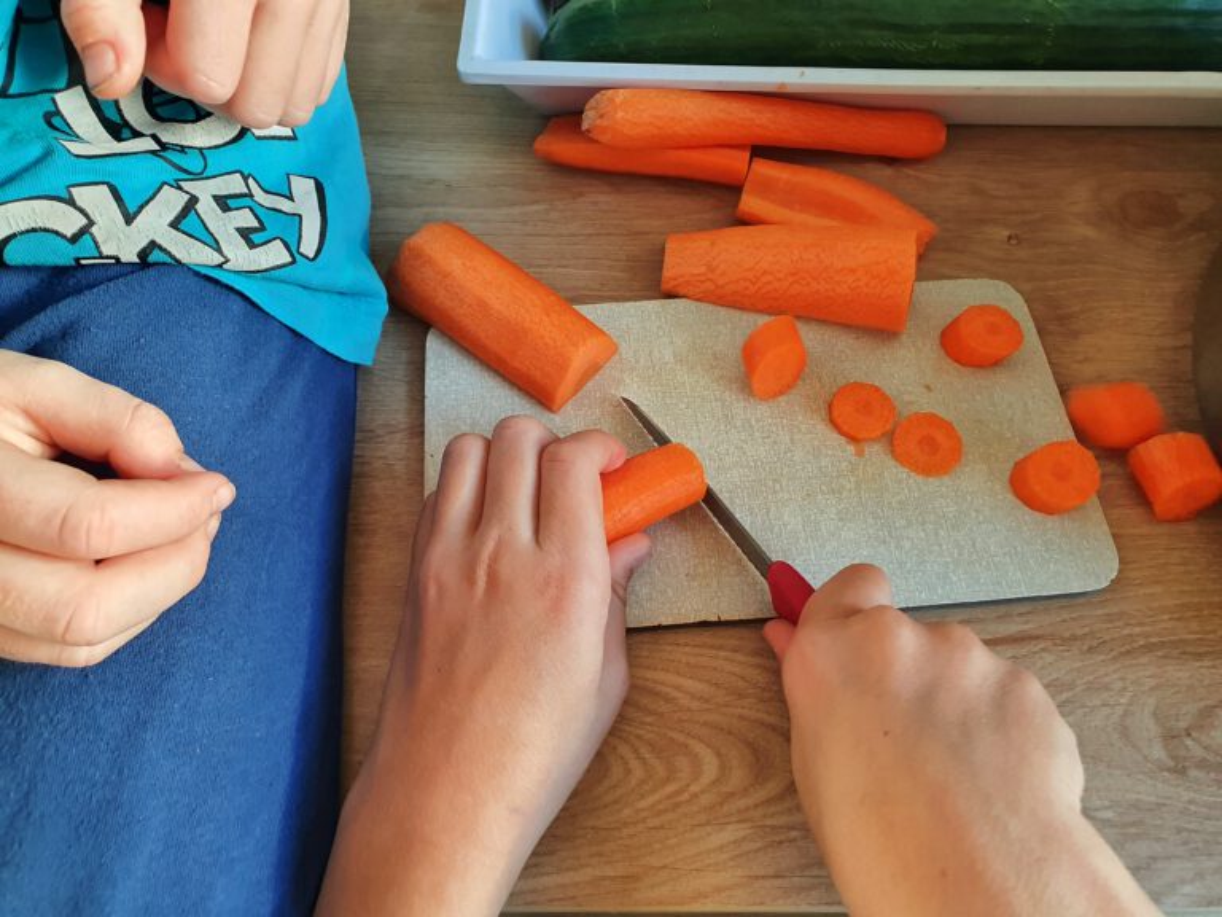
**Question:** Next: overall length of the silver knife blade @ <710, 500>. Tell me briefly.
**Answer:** About 78 mm, I think.

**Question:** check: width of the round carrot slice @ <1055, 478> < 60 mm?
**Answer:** Yes

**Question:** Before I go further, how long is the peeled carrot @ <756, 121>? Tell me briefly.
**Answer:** That's around 139 mm.

